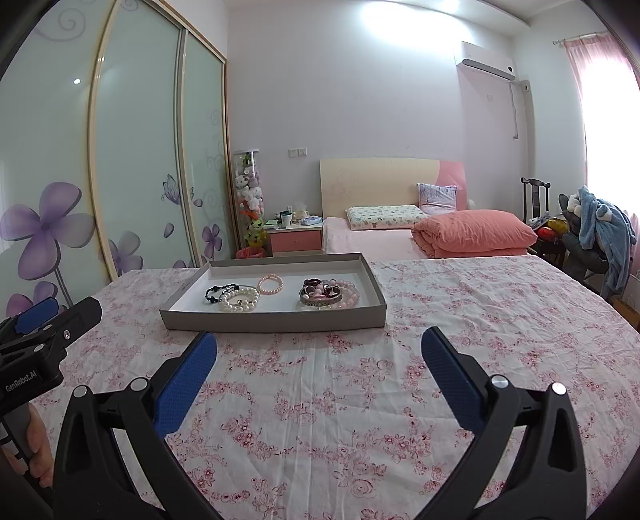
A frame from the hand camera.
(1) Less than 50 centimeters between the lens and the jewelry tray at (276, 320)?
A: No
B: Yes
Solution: B
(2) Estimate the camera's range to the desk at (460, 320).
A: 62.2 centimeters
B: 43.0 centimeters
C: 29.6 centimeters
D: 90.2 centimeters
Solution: C
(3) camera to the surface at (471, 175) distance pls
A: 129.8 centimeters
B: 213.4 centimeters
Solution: B
